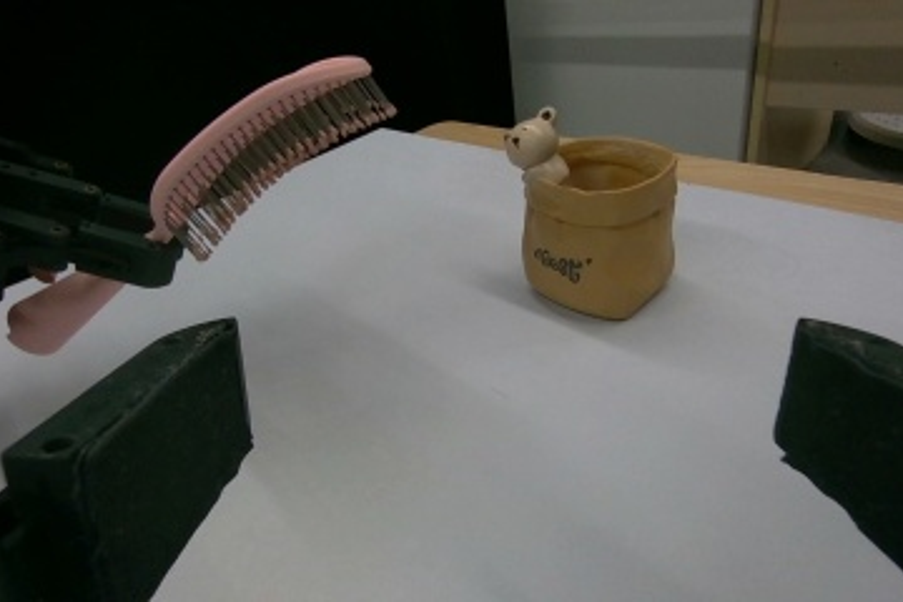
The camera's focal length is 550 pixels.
### How many mm is the hairbrush from the camera along each axis? The axes are x right, y down, z forward; give signed x, y, z.
-57, -79, 221

